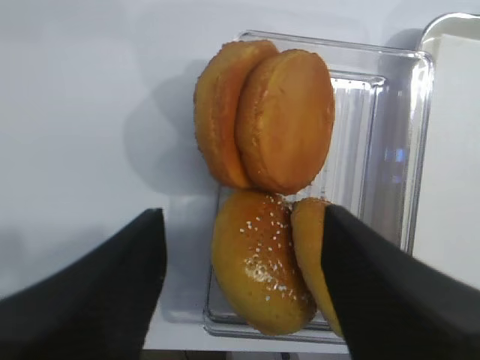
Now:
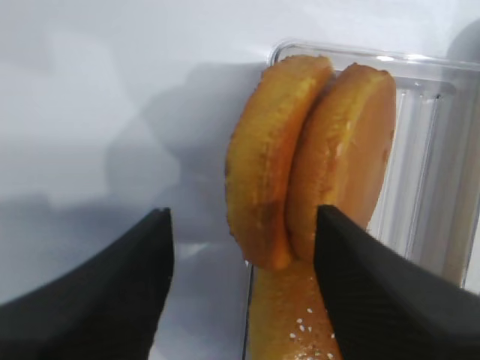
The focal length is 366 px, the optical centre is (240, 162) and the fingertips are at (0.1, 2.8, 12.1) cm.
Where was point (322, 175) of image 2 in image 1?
[256, 103]
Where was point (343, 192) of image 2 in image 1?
[274, 120]
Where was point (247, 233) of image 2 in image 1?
[206, 141]
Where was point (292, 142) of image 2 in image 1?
[239, 84]
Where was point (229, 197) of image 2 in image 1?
[196, 117]
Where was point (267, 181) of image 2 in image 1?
[217, 101]
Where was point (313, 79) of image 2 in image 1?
[256, 49]
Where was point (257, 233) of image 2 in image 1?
[212, 140]
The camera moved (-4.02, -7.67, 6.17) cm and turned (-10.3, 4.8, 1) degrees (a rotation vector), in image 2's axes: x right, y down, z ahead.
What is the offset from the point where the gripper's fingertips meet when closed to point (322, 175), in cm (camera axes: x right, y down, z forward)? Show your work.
Match in image 1: (256, 103)
Lens distortion: small
Corrected for the turn = (256, 103) rotated by (10.3, -4.8, -1) degrees = (224, 33)
Parallax in y = 33 - 175 = -142 px
Pixels from centre = 33 - 162 = -129 px
Depth = (focal length * move down - pixels from centre * move ahead) / parallax = (366 * (-7.67) - (-129) * 6.17) / (-142) = (-2807.22 - (-795.93)) / (-142) = -2011.29 / (-142) = 14.2 cm
Right of the camera = (x - centre x) * depth / focal length = (322 - 240) * 14.2 / 366 = 3.2 cm
Down from the camera = (y - centre y) * depth / focal length = (175 - 162) * 14.2 / 366 = 0.5 cm
From the fingertips = (right, down, depth) - fingertips = (3.2, 0.5, 14.2) - (0.1, 2.8, 12.1) = (3.1, -2.3, 2.1) cm
If I closed now, would that point be between the fingertips? no
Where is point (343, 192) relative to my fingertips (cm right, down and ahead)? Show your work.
Match in image 1: (274, 120)
Lens distortion: small
Corrected for the turn = (274, 120) rotated by (10.3, -4.8, -1) degrees = (243, 51)
Parallax in y = 51 - 192 = -141 px
Pixels from centre = 51 - 162 = -111 px
Depth = (focal length * move down - pixels from centre * move ahead) / parallax = (366 * (-7.67) - (-111) * 6.17) / (-141) = (-2807.22 - (-684.87)) / (-141) = -2122.35 / (-141) = 15.1 cm
Right of the camera = (x - centre x) * depth / focal length = (343 - 240) * 15.1 / 366 = 4.2 cm
Down from the camera = (y - centre y) * depth / focal length = (192 - 162) * 15.1 / 366 = 1.2 cm
From the fingertips = (right, down, depth) - fingertips = (4.2, 1.2, 15.1) - (0.1, 2.8, 12.1) = (4.1, -1.6, 3.0) cm
If I closed now, would that point be between the fingertips? no
